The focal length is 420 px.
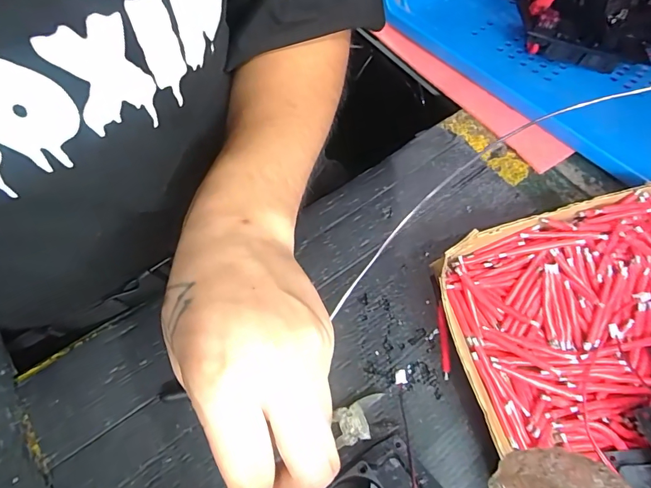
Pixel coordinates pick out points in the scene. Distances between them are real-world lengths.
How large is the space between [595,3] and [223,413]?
1.621ft

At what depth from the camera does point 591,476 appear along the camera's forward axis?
0.163 metres

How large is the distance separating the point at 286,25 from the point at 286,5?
0.013 metres

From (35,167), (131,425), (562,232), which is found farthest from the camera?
(562,232)

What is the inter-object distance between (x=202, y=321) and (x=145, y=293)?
0.165m

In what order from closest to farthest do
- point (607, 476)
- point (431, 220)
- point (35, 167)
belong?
point (607, 476) → point (35, 167) → point (431, 220)

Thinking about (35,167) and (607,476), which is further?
(35,167)

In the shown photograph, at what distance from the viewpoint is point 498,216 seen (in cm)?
36.2

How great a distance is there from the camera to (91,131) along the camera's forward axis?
182 millimetres

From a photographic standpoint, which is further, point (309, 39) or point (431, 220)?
point (431, 220)

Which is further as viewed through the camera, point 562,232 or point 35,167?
point 562,232

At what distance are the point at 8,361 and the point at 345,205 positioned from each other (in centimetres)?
27.6

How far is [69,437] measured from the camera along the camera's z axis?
0.271m

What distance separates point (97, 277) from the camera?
27.2 cm

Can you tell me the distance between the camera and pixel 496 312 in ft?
1.012

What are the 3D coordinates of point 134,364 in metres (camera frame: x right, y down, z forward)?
(-0.134, 0.085, 0.298)

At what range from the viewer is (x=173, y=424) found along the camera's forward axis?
0.917ft

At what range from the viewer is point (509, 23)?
18.42 inches

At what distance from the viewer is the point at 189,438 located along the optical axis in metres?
0.276

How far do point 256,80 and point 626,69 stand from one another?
0.415 meters

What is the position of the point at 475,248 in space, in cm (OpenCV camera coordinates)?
(11.4, 0.3, 32.2)

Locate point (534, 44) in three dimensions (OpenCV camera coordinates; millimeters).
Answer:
(211, -202, 428)

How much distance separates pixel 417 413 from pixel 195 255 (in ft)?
0.609
